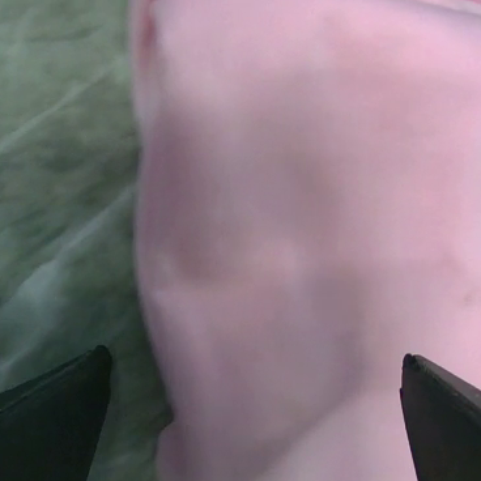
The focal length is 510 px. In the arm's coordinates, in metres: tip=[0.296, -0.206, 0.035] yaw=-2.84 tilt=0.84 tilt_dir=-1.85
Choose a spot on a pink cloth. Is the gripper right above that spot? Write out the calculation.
Pink cloth: pixel (388, 171)
Going straight down, the gripper lands at: (243, 358)
Offset right in the image: about 0.046 m
Offset up in the image: about 0.056 m
Image right, in the arm's axes = (cos(yaw), sin(yaw)) = (cos(-2.84), sin(-2.84)) = (-0.955, -0.297)
Image up, in the arm's axes = (-sin(yaw), cos(yaw)) = (0.297, -0.955)
Move = offset right * image right + offset up * image up = 0.046 * (-0.955, -0.297) + 0.056 * (0.297, -0.955) = (-0.027, -0.067) m
New position = tip + move = (0.296, -0.206) + (-0.027, -0.067) = (0.269, -0.273) m
Length of the move = sqrt((-0.027)^2 + (-0.067)^2) = 0.072 m
Lined up (within 0.02 m)? 0.072 >= 0.02, so no
